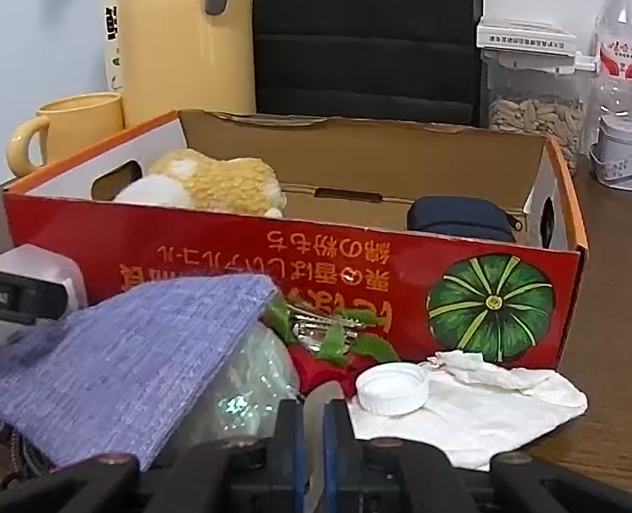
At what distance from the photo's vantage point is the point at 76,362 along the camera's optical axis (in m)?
0.23

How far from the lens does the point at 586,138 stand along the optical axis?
0.61 metres

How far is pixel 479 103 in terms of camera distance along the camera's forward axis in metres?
0.61

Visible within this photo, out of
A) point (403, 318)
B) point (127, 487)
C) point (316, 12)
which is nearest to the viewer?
point (127, 487)

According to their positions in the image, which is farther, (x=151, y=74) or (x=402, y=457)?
(x=151, y=74)

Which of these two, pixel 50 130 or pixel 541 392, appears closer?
pixel 541 392

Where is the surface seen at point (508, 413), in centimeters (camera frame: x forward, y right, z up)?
(22.9, 7.9, -6.4)

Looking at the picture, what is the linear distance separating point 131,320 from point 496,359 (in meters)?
0.17

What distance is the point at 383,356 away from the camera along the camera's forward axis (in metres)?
0.26

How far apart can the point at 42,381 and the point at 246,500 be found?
0.571 ft

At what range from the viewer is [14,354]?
25.6 cm

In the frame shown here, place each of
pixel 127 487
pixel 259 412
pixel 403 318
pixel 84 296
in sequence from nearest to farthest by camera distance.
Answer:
pixel 127 487 → pixel 259 412 → pixel 403 318 → pixel 84 296

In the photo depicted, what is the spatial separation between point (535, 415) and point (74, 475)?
19.7 cm

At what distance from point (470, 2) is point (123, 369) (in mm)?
510

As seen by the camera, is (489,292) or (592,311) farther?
(592,311)

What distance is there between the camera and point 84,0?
0.84 meters

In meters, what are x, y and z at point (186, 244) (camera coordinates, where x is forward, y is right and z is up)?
(0.302, -0.067, 0.006)

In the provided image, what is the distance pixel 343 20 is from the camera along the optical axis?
0.62m

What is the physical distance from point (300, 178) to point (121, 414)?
35.6 centimetres

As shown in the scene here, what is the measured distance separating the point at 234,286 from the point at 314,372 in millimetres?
53

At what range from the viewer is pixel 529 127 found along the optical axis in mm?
573

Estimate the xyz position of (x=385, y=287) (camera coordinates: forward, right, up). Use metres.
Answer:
(0.278, 0.033, -0.015)

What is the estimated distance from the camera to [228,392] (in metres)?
0.21
